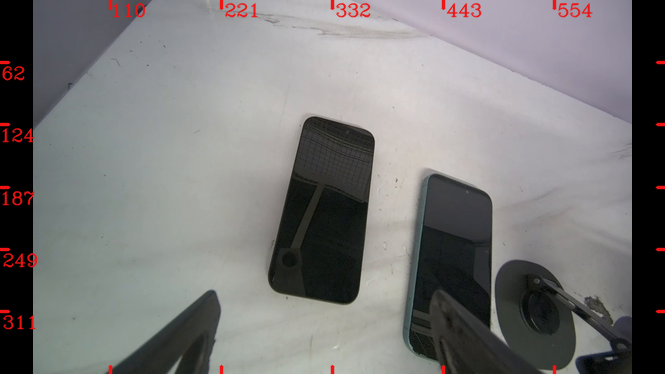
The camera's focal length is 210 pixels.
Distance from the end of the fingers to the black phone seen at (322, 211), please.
About 0.094 m.
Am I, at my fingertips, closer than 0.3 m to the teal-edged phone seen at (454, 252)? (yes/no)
yes
